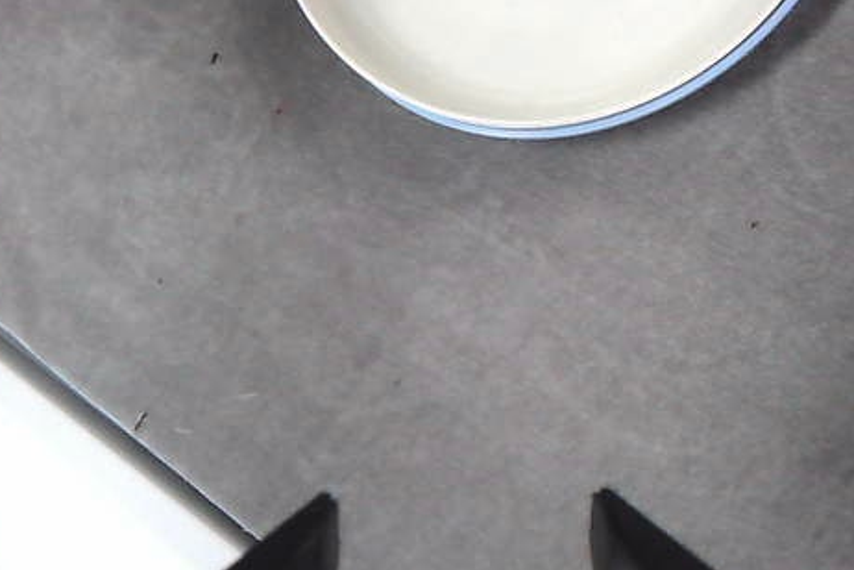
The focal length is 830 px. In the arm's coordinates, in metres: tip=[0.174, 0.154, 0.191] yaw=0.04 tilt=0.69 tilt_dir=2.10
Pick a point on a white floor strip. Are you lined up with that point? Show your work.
White floor strip: at (2, 489)
Where the gripper would land, going straight down: (644, 516)
Error right in the image ≈ -0.273 m
Error up in the image ≈ 0.009 m
Image right, in the arm's axes = (cos(yaw), sin(yaw)) = (cos(0.04), sin(0.04)) = (0.999, 0.040)
Image up, in the arm's axes = (-sin(yaw), cos(yaw)) = (-0.040, 0.999)
Move = error right · image right + error up · image up = -0.273 · (0.999, 0.040) + 0.009 · (-0.040, 0.999) = (-0.273, -0.002) m
Goal = tip + move = (0.174, 0.154) + (-0.273, -0.002) = (-0.099, 0.152) m
Length of the move = √((-0.273)² + (-0.002)²) = 0.273 m
Lined up (within 0.02 m)? 0.273 ≥ 0.02, so no
